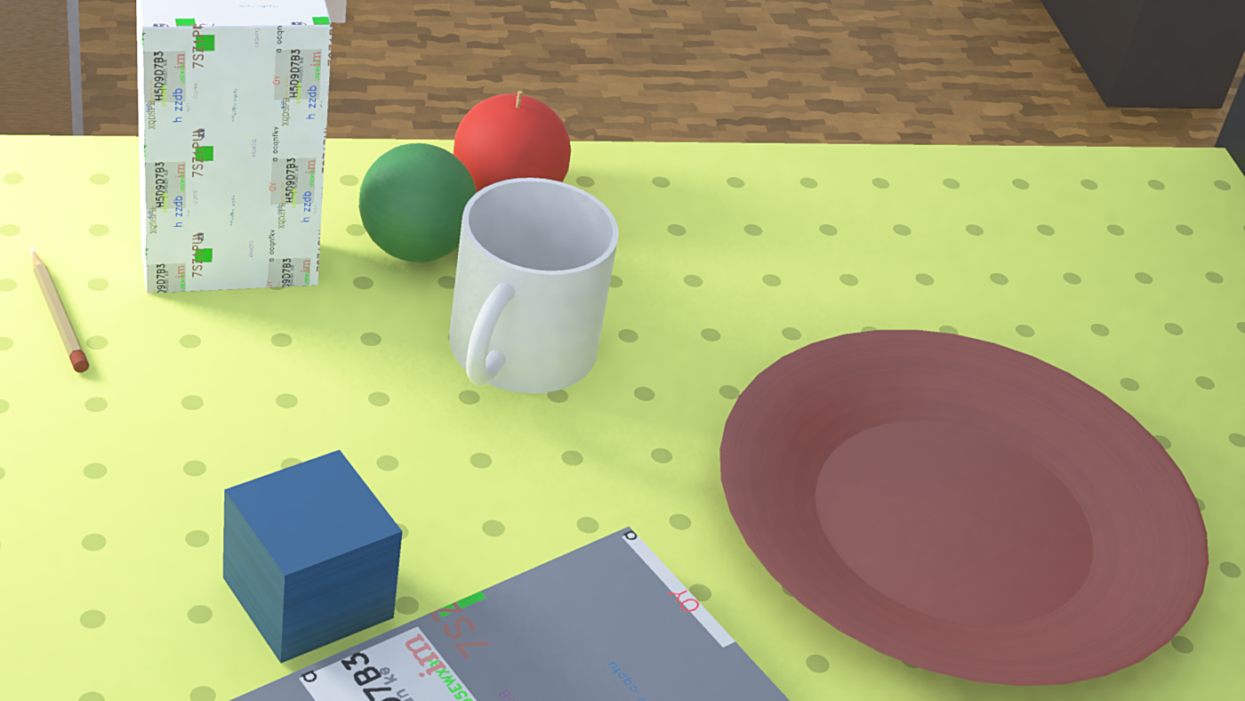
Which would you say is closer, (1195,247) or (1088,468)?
(1088,468)

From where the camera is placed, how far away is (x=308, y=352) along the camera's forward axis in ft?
3.48

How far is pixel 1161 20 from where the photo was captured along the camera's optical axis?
293.7cm

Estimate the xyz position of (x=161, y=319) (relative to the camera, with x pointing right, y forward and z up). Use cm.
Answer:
(-24.6, 106.5, 1.6)

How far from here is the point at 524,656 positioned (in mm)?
902

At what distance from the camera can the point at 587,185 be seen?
1211mm

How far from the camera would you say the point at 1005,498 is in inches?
41.23

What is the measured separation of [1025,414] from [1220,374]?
0.15 meters

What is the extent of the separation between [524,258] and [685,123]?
1.76 m

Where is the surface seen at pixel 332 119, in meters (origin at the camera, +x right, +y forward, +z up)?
(-0.396, 2.722, 0.315)

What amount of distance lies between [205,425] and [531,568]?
7.27 inches

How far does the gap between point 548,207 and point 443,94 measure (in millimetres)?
1762

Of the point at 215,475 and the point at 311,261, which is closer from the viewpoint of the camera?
the point at 215,475

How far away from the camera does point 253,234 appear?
42.11 inches

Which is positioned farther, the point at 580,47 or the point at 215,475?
the point at 580,47

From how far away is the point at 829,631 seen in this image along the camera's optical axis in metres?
0.96

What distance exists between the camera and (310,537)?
0.88 metres
